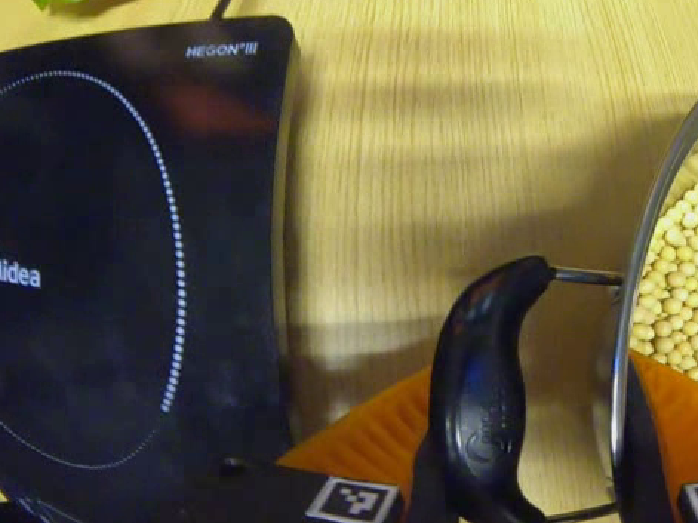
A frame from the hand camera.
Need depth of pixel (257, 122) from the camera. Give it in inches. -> About 6.6 in
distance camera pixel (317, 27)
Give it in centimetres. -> About 20.0 cm
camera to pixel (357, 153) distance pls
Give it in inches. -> About 7.6 in
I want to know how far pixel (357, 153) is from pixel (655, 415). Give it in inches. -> About 6.1 in
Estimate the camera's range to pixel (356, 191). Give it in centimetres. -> About 19.4 cm
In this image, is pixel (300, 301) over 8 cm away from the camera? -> Yes
